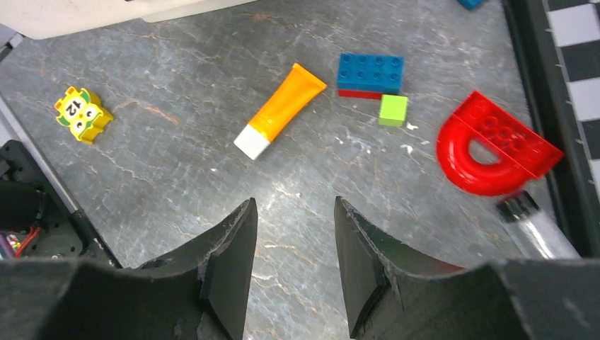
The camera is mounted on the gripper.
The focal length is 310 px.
**my fingertips and the orange tube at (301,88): how far apart in meters? Tell me briefly.**
0.220 m away.

**Should you shift left or right to be lined up with the white cap? Tell me briefly.**
Confirmed: left.

**How far left or right of the fingertips is the blue brick at (369,72) in meters? Tell me briefly.**
Should be 0.072 m right.

**At what distance from the camera does the white cap appear in meters? Tell me briefly.**
Estimated at 0.338 m.

**Compute the distance along the gripper's forward axis from the finger tips to the blue brick at (369,72). (Unit: meters) Tell me briefly.**
Looks like 0.187 m.

